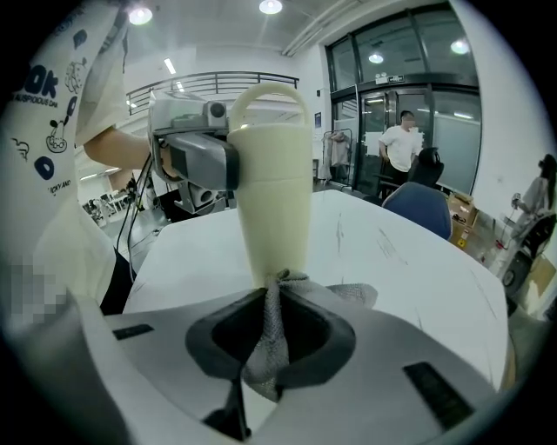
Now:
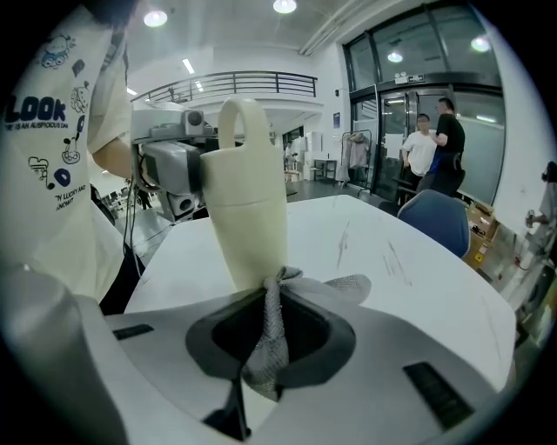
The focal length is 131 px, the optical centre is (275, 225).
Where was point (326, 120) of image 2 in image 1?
[308, 120]
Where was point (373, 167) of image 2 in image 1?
[354, 164]
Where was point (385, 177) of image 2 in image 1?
[365, 174]
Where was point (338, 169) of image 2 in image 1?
[321, 167]
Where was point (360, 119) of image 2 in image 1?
[341, 118]
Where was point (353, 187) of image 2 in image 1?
[336, 184]
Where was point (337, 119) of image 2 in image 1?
[318, 119]
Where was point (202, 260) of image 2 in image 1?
[200, 260]
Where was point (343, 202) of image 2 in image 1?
[331, 197]
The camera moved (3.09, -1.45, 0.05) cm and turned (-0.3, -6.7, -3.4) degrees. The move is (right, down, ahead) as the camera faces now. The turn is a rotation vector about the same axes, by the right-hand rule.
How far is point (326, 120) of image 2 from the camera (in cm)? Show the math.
In image 1: (308, 120)
Lens distortion: too large to triangulate
Estimated depth ≈ 338.5 cm
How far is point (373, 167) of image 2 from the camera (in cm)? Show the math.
In image 1: (354, 164)
Lens distortion: too large to triangulate
Estimated depth ≈ 269.5 cm
